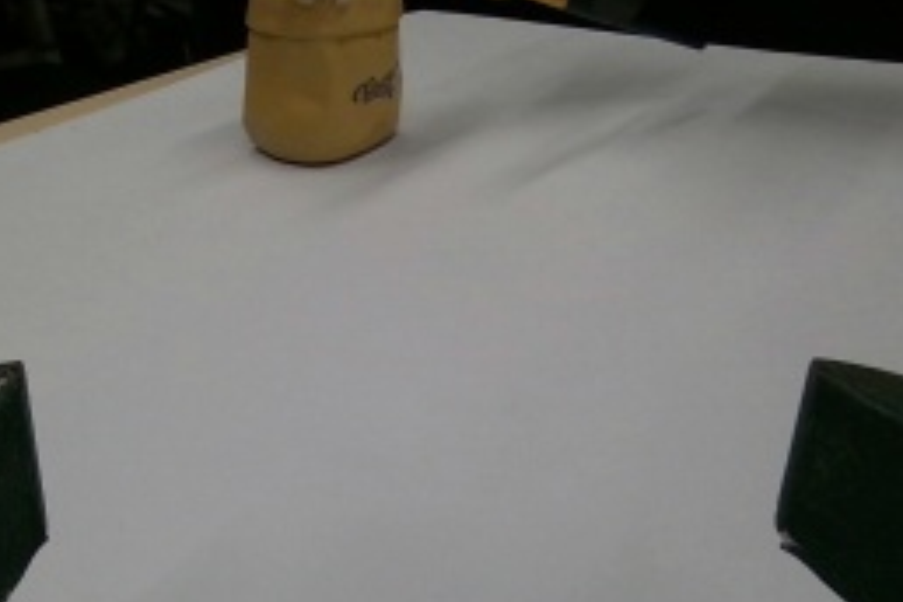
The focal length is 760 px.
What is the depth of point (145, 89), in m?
0.55
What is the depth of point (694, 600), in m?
0.17
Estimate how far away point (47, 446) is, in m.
0.22
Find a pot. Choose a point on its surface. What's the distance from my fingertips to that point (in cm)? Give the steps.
Where the fingertips would meet: pixel (425, 399), depth ≈ 11.2 cm
Pot: pixel (327, 57), depth ≈ 35.1 cm
Forward = object depth - fingertip depth = 35.1 - 11.2 = 23.9 cm
Right of the fingertips ≈ -2.4 cm
Down from the fingertips ≈ -15.4 cm
Straight-line distance = √(forward² + right² + down²) = √(23.9² + (-2.4)² + (-15.4)²) = 28.5 cm
